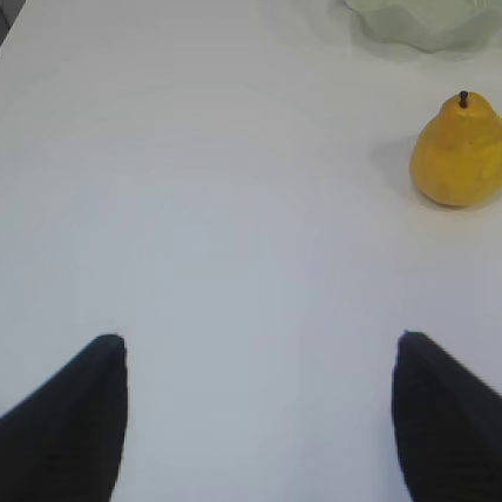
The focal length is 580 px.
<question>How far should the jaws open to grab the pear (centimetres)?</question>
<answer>7.2 centimeters.</answer>
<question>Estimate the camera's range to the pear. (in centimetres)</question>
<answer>38.3 centimeters.</answer>
